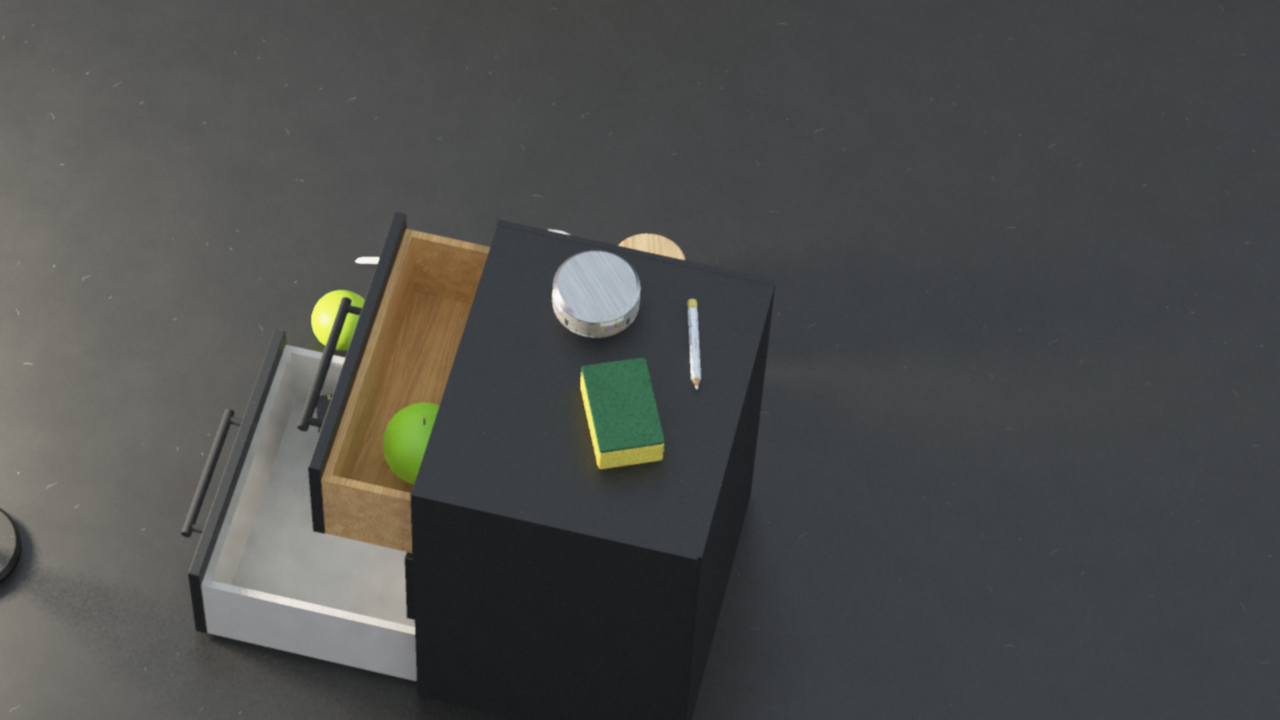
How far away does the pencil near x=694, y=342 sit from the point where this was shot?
3.61 metres
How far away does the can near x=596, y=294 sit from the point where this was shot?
3.61 metres
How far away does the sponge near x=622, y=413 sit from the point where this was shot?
3.53 metres
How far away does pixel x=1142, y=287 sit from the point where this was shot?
4.17 metres
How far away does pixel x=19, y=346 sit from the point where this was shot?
4.08 metres
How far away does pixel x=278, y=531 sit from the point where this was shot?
3.95 metres
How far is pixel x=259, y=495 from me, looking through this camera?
3.96 metres
